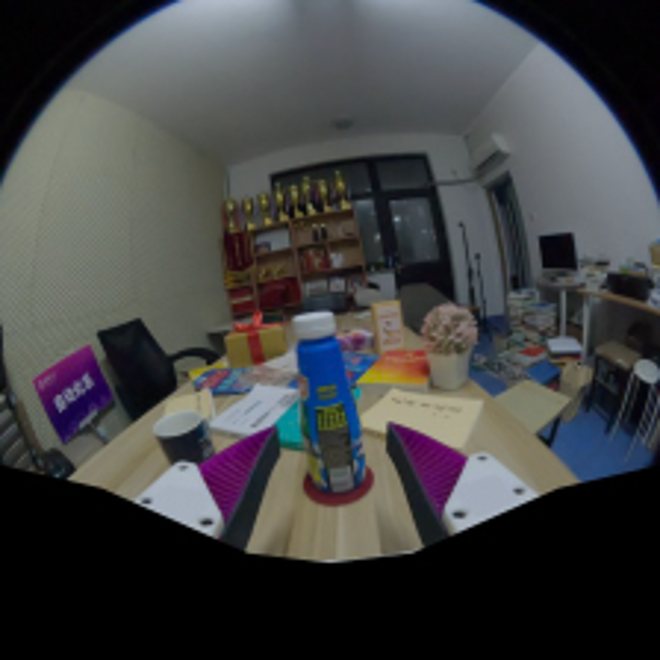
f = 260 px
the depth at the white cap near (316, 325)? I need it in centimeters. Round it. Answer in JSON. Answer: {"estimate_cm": 24}
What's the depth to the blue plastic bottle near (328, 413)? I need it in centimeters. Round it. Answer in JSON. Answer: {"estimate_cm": 24}
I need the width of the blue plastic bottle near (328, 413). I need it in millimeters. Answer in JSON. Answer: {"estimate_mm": 52}
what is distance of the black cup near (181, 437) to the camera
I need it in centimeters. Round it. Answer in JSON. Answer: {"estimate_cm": 26}
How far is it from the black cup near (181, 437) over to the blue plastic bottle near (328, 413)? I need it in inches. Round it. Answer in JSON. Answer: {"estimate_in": 8}
